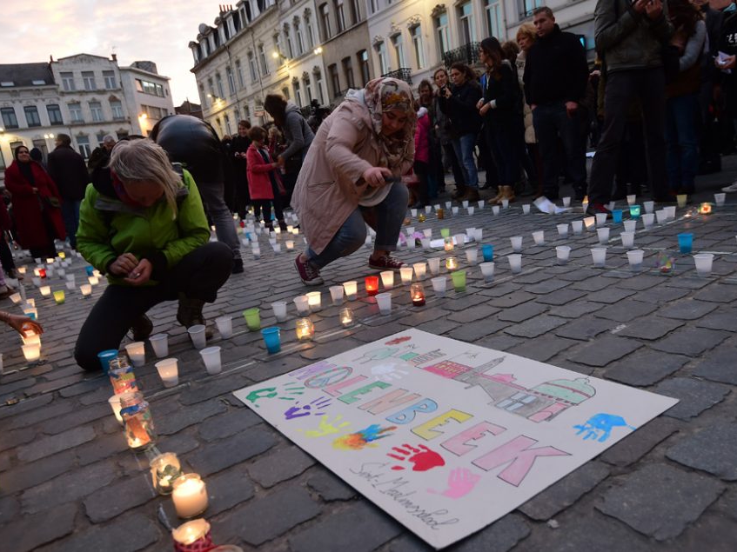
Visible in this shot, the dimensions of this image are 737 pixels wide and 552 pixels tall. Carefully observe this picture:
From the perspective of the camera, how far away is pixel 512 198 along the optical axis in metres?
8.61

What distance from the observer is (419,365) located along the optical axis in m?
2.69

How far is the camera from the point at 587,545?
55.0 inches

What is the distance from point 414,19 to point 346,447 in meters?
27.7

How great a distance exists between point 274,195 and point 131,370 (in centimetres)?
666

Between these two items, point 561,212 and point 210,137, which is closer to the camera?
point 210,137

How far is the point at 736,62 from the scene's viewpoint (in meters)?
5.33

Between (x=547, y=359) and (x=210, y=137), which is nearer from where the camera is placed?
(x=547, y=359)

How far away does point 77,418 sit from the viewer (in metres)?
2.71

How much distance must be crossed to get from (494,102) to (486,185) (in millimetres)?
3237

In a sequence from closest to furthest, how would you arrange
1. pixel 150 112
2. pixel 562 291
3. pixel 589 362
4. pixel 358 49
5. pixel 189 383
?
pixel 589 362 → pixel 189 383 → pixel 562 291 → pixel 358 49 → pixel 150 112

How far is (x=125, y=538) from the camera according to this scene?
1.70m

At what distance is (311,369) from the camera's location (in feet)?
9.35

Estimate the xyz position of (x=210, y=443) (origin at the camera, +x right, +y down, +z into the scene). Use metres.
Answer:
(-0.65, 0.69, 2.23)

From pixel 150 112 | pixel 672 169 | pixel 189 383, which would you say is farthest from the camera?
pixel 150 112

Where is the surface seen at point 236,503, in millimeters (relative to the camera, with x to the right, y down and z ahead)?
(-441, 761, 1799)

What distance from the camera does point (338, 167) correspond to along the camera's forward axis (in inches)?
168

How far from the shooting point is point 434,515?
5.14 feet

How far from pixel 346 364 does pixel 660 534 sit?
1706mm

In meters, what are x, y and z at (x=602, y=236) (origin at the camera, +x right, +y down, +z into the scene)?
(2.00, -0.33, 4.57)

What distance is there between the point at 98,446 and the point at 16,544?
63 centimetres

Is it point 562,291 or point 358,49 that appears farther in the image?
point 358,49

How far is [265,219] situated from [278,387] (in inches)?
313
